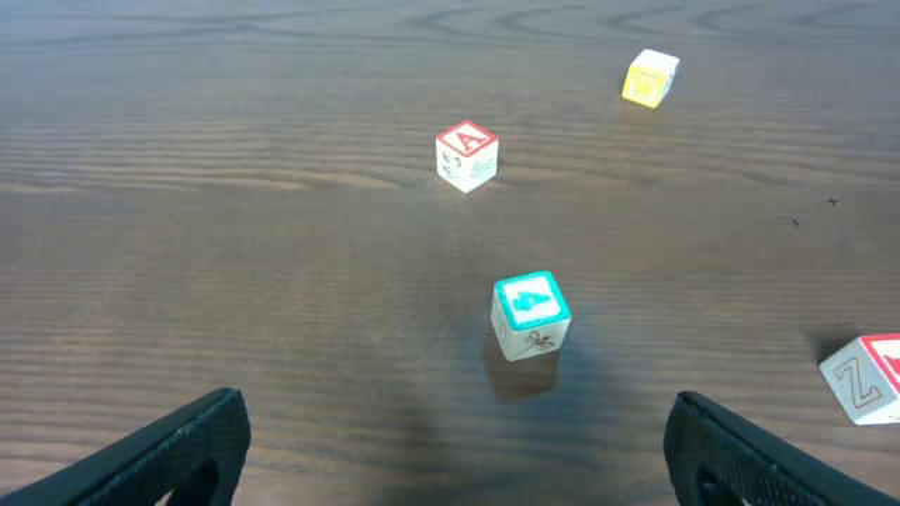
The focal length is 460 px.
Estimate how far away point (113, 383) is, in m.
0.224
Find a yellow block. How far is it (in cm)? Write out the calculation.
Pixel: (650, 78)
Endpoints: (627, 70), (671, 85)
Size in pixels = √((671 − 627)² + (85 − 70)²) = 46 px
Physical size ≈ 3.5 cm
Depth = focal length × physical size / size in pixels = 460 × 3.5 / 46 = 35.0 cm
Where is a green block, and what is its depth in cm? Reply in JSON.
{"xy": [530, 315], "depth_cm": 21.1}
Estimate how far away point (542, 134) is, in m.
0.347
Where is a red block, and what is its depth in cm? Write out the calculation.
Pixel: (865, 378)
Endpoints: (859, 338), (859, 425)
Size in pixels = 425 − 338 = 87 px
Physical size ≈ 4.0 cm
Depth = focal length × physical size / size in pixels = 460 × 4.0 / 87 = 21.1 cm
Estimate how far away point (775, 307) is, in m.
0.247
